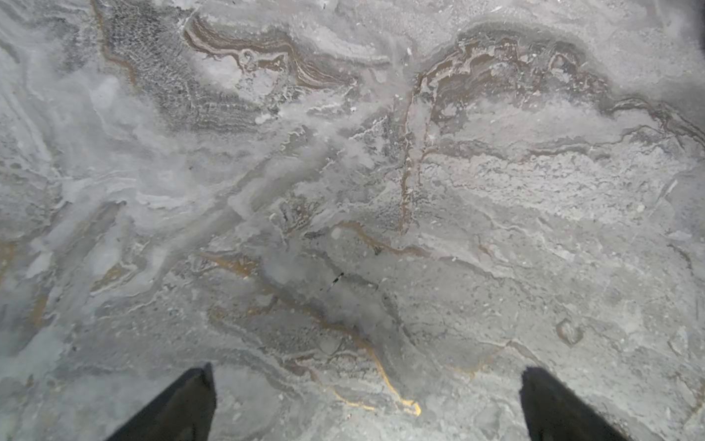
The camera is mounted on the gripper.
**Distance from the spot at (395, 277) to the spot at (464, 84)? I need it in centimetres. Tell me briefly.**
Roughly 10.4 cm in a straight line.

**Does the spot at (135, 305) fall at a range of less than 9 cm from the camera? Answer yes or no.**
No

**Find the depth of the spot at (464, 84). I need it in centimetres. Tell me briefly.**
Somewhere near 17.5 cm.

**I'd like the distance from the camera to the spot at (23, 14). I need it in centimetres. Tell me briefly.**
Close to 15.8 cm.

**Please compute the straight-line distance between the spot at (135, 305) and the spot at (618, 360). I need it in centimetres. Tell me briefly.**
About 22.8 cm, straight-line.

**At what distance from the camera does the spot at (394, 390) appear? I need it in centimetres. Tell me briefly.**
Close to 15.3 cm.

